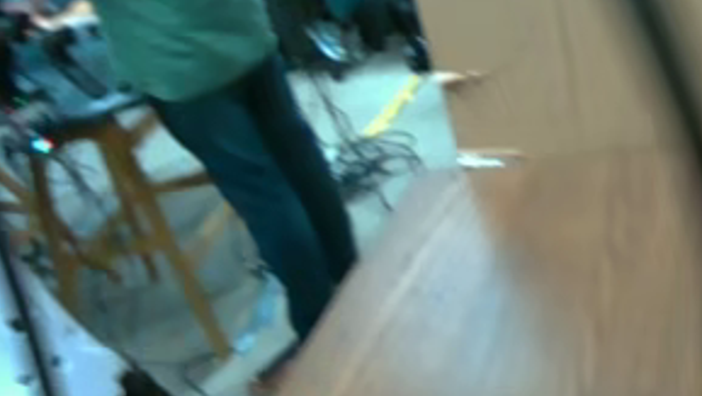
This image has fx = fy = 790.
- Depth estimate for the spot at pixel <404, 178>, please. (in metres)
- 2.8 m
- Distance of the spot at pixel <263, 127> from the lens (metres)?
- 1.9 m
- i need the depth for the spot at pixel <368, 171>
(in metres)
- 3.0 m
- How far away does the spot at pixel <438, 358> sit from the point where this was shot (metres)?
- 0.6 m
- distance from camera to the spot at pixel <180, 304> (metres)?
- 2.5 m
